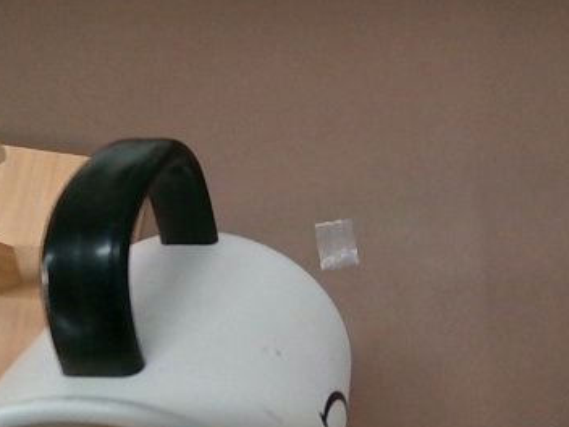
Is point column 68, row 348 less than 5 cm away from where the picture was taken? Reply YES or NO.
NO
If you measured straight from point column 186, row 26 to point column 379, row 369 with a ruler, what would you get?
26.2 cm
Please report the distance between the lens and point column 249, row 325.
14.3 cm
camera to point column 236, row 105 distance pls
42.6 cm
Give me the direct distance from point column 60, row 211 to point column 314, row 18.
34.4 cm
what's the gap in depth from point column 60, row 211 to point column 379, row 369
25.5 cm
